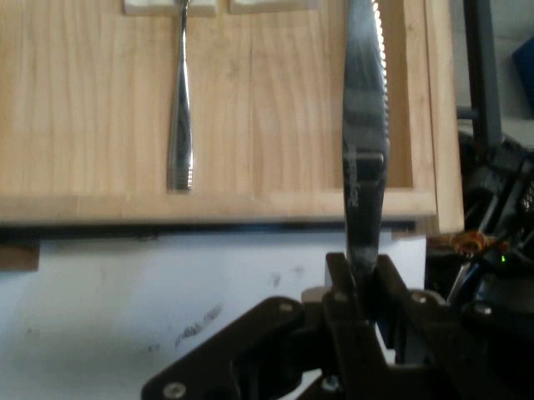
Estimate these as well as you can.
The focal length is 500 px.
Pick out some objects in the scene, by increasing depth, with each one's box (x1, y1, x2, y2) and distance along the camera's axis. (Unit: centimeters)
silver metal utensil: [168, 0, 193, 191]; 41.2 cm
wooden drawer: [0, 0, 463, 232]; 41.7 cm

